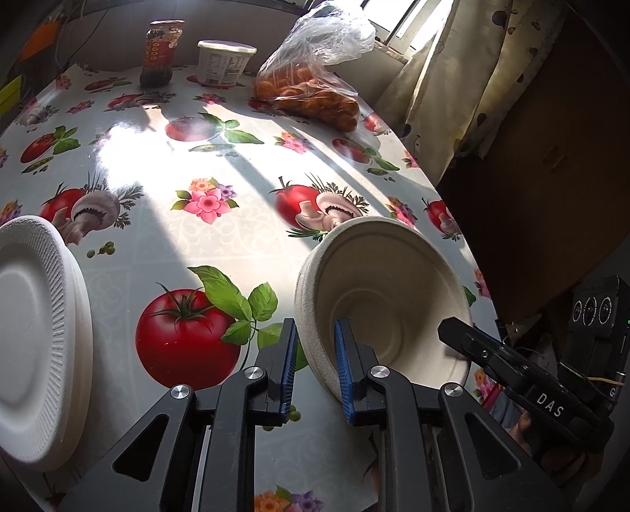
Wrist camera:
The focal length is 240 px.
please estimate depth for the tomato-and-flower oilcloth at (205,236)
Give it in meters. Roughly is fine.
0.18
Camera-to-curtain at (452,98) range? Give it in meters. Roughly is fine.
0.42
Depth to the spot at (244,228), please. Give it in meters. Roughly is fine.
0.20
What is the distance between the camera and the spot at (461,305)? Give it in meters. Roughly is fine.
0.15
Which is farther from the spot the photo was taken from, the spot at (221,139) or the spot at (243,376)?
spot at (221,139)
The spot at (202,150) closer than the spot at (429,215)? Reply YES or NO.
YES
